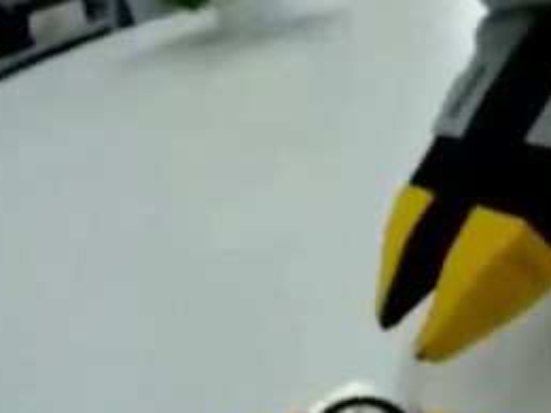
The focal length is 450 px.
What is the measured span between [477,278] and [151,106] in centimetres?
43.6

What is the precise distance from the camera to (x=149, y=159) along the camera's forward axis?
356mm

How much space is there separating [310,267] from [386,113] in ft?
0.69

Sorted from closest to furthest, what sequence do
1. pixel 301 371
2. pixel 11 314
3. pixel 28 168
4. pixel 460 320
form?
pixel 460 320 → pixel 301 371 → pixel 11 314 → pixel 28 168

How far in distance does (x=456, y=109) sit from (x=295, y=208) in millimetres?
127

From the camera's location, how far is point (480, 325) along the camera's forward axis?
0.11 metres

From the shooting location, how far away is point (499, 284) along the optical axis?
4.11 inches

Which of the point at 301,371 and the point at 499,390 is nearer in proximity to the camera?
the point at 499,390

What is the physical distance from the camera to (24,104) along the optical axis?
621 mm

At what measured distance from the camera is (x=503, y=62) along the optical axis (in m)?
0.14

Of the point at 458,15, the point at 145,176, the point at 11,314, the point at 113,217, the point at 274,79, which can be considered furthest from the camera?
the point at 458,15

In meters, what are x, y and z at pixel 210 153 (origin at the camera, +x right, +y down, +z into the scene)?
(-0.051, -0.041, 0.347)

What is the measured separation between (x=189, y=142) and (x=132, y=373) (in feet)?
0.76

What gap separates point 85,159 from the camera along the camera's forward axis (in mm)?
377

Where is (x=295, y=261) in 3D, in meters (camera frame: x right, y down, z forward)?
(0.010, 0.027, 0.222)

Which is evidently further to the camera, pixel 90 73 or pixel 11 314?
pixel 90 73

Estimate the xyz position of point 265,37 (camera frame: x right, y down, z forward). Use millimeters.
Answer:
(-24, -293, 746)

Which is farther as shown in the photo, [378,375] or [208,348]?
[208,348]

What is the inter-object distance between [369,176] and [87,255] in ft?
0.60

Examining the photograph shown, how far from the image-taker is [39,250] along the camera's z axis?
10.34 inches

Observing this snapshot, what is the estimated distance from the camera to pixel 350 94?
1.401 ft

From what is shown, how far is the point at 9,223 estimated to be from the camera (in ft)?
0.98

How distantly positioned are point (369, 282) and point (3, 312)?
0.658 feet
